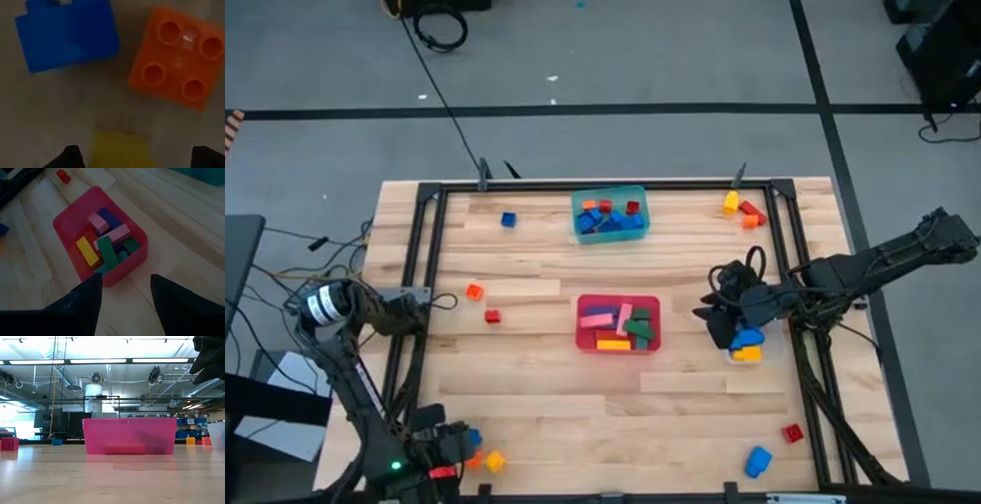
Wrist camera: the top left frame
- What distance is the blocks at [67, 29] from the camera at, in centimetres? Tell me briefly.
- The range from the camera to the blocks at [67, 29] is 9.9 centimetres.
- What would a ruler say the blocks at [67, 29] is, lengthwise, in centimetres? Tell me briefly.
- Measured end to end, the blocks at [67, 29] is approximately 3.1 centimetres.
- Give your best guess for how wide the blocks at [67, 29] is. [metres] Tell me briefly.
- The breadth of the blocks at [67, 29] is about 0.020 metres.
